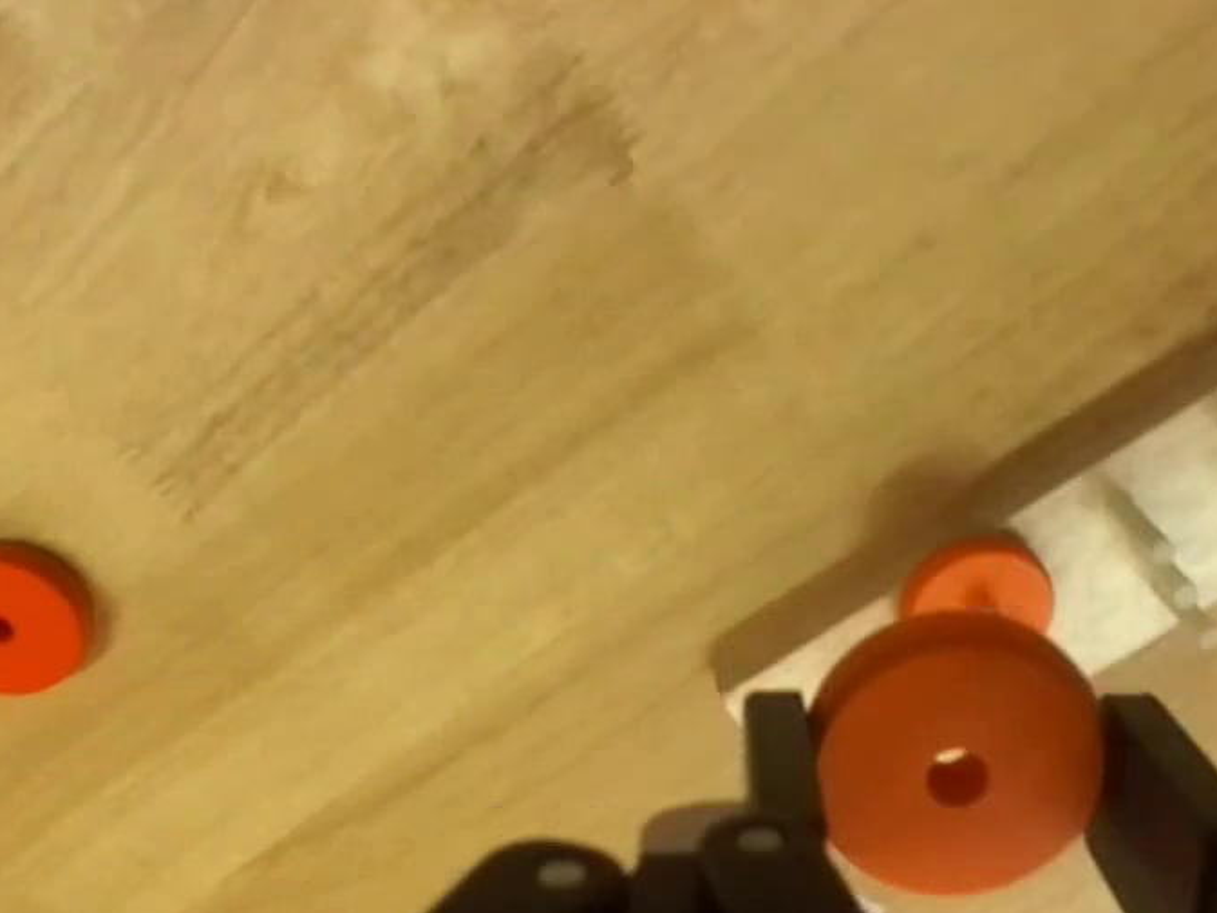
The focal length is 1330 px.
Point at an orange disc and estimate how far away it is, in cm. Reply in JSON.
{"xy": [2, 595], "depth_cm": 29.8}
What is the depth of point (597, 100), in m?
0.272
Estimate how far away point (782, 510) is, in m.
0.322
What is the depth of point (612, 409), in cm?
30.4
